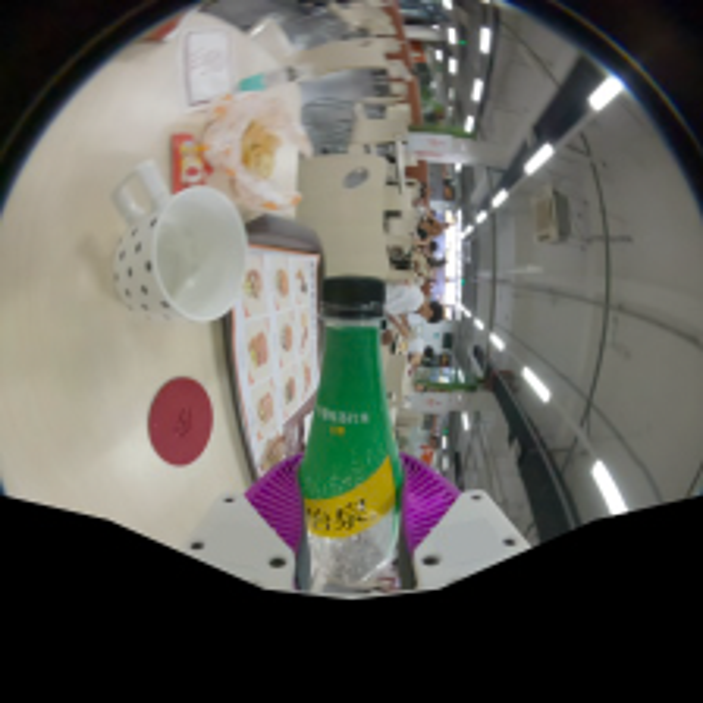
Could you work out the distance between the spot at pixel (346,233) and the spot at pixel (230,324) in centimetres? A rough figure will do.
Around 46 cm.
what is the distance from camera to the spot at pixel (509,462) minus the distance to the spot at pixel (547,353)
Use centimetres. A rough figure will do.
Around 74 cm.
Can you tell me which is farther away, the spot at pixel (230,324) or the spot at pixel (346,233)?
The spot at pixel (346,233).
I need to know: is the spot at pixel (214,409) nearer the camera than the spot at pixel (422,236) is? Yes or no?
Yes.
How far is the spot at pixel (240,318) to the spot at pixel (547,353) in centimetres? A rough figure will do.
Around 528 cm.
What distance separates the spot at pixel (240,318) from the camera in centimetres? A rough figure will do.
Around 31 cm.
